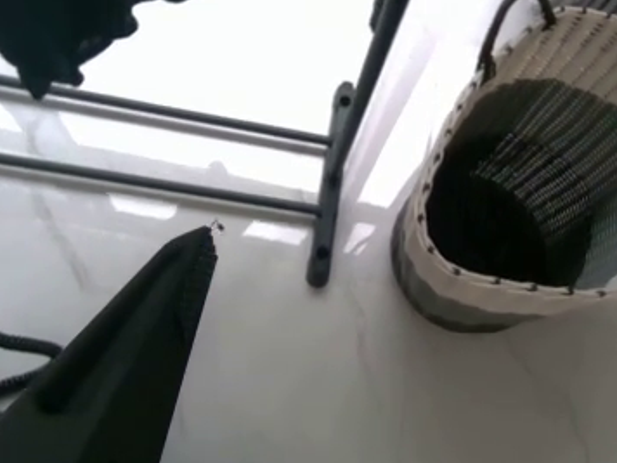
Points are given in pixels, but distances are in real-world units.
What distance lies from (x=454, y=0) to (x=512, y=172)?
44.1 cm

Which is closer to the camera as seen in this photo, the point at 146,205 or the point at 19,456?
the point at 19,456

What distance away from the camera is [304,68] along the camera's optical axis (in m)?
1.141

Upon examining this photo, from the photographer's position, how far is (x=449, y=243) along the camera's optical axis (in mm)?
1049

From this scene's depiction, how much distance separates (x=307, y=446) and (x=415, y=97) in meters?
0.708

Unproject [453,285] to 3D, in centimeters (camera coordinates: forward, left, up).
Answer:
(64.1, -16.9, -6.2)

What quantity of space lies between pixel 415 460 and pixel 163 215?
24.05 inches

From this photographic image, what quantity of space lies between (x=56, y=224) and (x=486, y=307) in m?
0.715

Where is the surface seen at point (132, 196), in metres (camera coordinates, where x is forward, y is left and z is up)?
(1.027, 0.299, 0.059)

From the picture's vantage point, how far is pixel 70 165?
3.309ft

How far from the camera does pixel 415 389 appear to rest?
38.80 inches

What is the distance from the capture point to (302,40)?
3.799ft

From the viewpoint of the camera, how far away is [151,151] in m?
1.053

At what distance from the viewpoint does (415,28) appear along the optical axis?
3.944 feet

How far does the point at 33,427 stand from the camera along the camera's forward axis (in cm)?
13.3

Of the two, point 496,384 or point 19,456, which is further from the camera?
point 496,384

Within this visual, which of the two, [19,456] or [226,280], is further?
[226,280]

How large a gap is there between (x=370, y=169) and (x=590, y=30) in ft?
1.554

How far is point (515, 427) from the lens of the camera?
3.233 ft

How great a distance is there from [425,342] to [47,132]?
2.488 ft

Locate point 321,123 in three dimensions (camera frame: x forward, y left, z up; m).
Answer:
(1.112, -0.029, 0.208)
